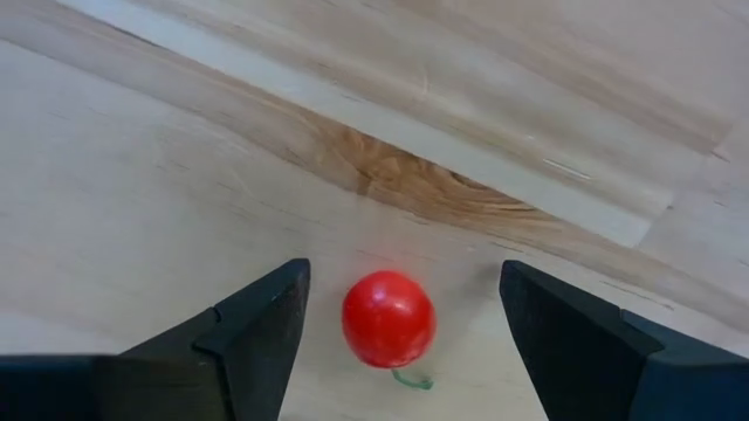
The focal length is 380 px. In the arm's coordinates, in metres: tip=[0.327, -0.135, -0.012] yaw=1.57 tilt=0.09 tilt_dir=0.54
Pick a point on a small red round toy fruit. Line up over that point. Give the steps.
Small red round toy fruit: pixel (387, 318)
Spot straight below the gripper: (412, 279)
Gap right in the picture ~ -0.008 m
Gap up in the picture ~ -0.004 m
Picture right, in the arm's axes = (cos(yaw), sin(yaw)) = (cos(1.57), sin(1.57)) = (0.001, 1.000)
Picture up, in the arm's axes = (-sin(yaw), cos(yaw)) = (-1.000, 0.001)
Move = gap right * picture right + gap up * picture up = -0.008 * (0.001, 1.000) + (-0.004) * (-1.000, 0.001) = (0.004, -0.008) m
Goal = tip + move = (0.327, -0.135) + (0.004, -0.008) = (0.331, -0.143) m
Distance to move = sqrt(0.004**2 + (-0.008)**2) = 0.009 m
Lined up before the move (within 0.02 m)? 0.009 < 0.02, so yes
